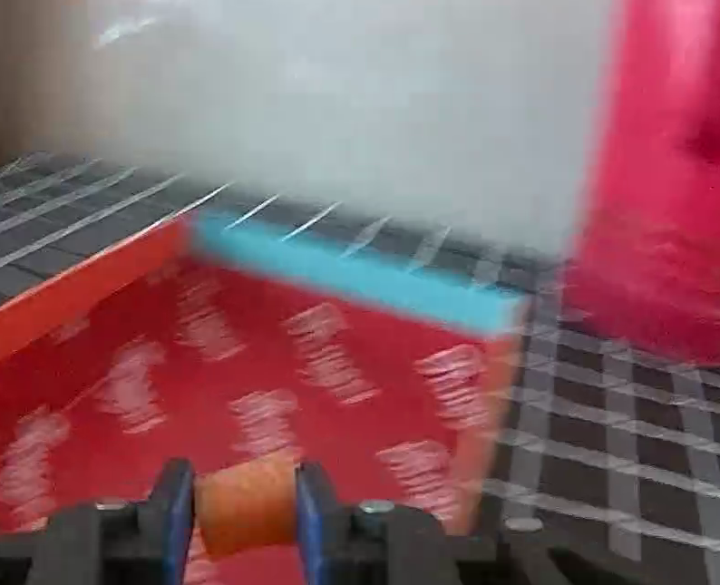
**Question:** Is it the case that the small orange fruit at (248, 507) is closer to the camera than the open red box at (283, 372)? (Y/N)
**Answer:** Y.

**Question:** Distance from camera: which is greater, the spot at pixel (247, 279) or the spot at pixel (138, 212)?
**Answer:** My answer is the spot at pixel (138, 212).

**Question:** Could you estimate how far the spot at pixel (291, 473) is from the camera?
**Answer:** It's about 0.126 metres away.

